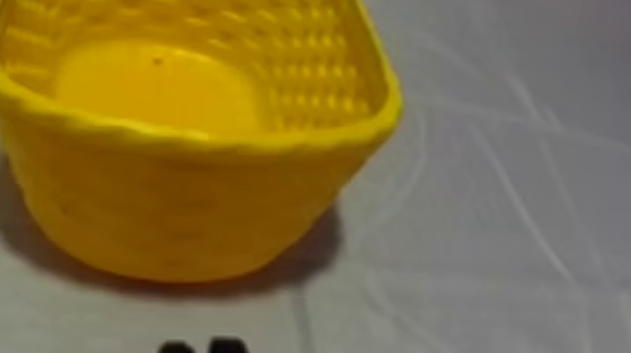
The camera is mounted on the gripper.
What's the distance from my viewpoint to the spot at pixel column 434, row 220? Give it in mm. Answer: I'd estimate 418 millimeters.
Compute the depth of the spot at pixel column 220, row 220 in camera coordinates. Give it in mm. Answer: Estimated at 277 millimeters.
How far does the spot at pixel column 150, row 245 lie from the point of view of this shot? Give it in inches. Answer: It's about 11.3 inches away.
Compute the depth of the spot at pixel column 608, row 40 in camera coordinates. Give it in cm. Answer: About 76.1 centimeters.
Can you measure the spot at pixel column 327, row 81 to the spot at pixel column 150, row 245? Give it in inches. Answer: They're about 5.7 inches apart.
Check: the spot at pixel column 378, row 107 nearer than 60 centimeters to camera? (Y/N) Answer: Y
